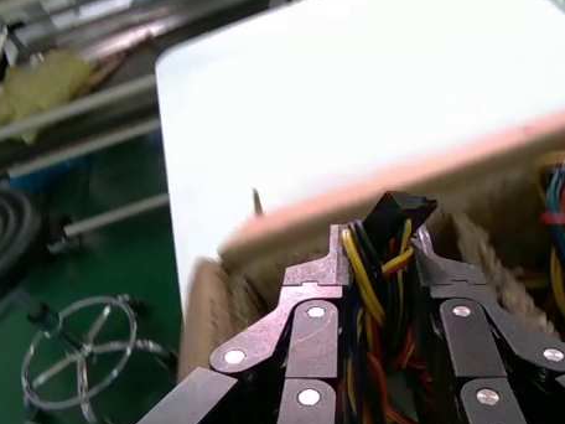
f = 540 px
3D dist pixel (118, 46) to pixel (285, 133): 123.2 cm.
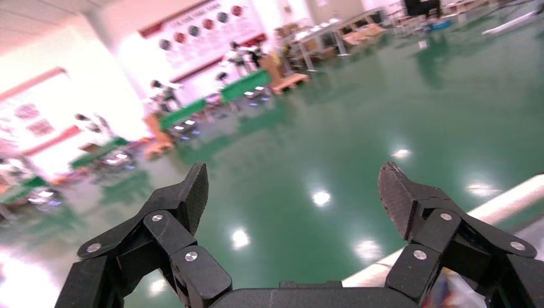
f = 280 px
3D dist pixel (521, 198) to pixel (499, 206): 3.1 cm.
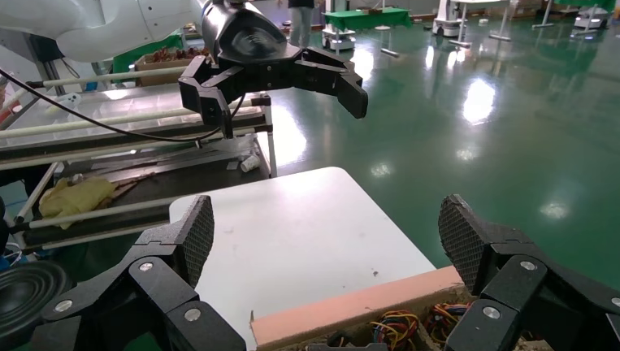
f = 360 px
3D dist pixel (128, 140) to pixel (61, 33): 89.0 cm.
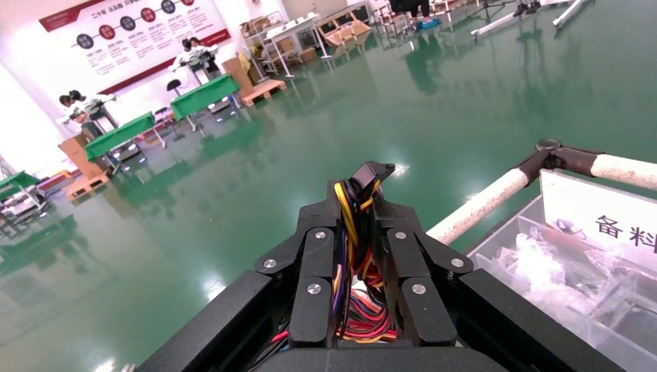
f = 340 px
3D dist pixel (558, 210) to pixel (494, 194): 7.1 cm.
